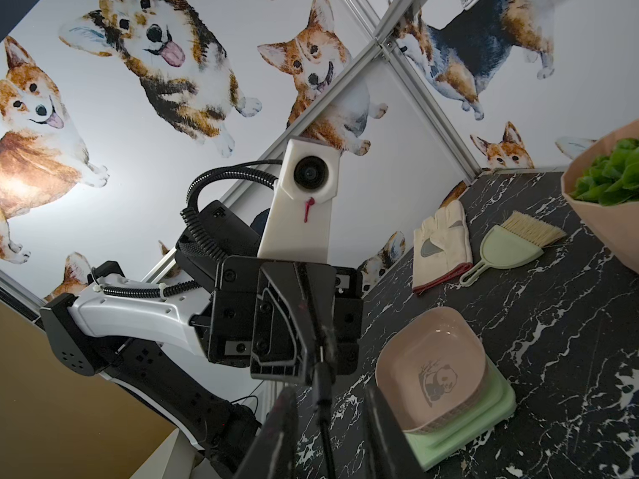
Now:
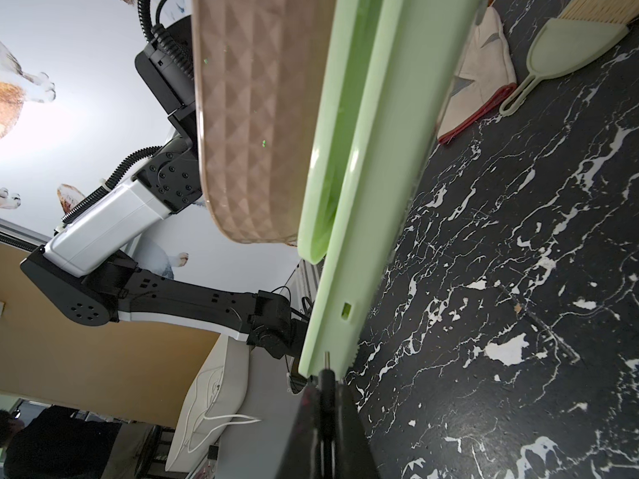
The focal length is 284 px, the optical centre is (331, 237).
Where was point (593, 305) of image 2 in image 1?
[521, 473]
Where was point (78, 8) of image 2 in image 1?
[153, 132]
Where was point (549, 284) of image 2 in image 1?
[488, 446]
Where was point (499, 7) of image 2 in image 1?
[463, 202]
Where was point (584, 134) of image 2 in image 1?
[516, 319]
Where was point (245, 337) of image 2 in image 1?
[200, 448]
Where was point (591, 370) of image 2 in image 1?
out of view
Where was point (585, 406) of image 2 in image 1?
out of view
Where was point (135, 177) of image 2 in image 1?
moved
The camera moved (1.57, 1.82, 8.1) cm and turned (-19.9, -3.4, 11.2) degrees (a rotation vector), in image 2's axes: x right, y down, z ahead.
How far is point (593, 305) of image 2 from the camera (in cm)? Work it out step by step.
Same point in image 1: (521, 473)
Lens distortion: small, but non-square pixels can throw off triangulation
Depth ≈ 23.1 cm
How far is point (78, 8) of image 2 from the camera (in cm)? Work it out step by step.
Same point in image 1: (153, 132)
Lens distortion: small, but non-square pixels can throw off triangulation
Depth ≈ 51.9 cm
